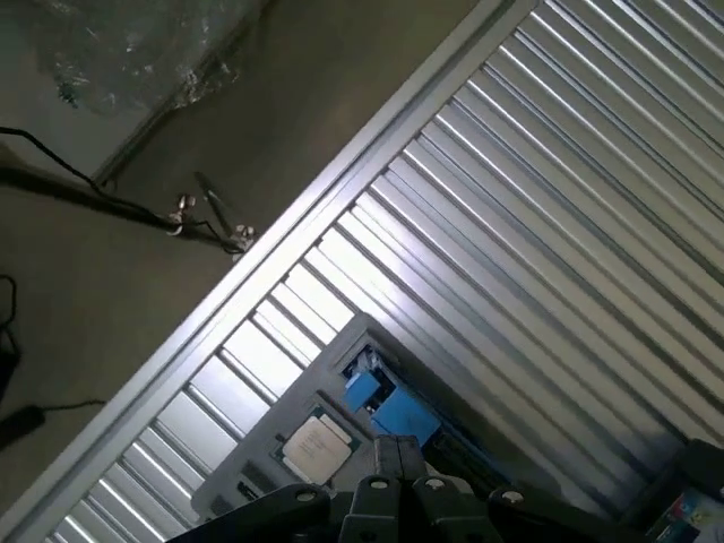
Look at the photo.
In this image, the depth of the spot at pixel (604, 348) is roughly 36 centimeters.
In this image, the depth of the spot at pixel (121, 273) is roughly 120 centimeters.
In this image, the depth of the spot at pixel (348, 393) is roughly 20 centimeters.
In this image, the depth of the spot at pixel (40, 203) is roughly 123 centimeters.
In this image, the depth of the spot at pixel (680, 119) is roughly 36 centimeters.
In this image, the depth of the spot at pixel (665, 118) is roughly 36 centimeters.
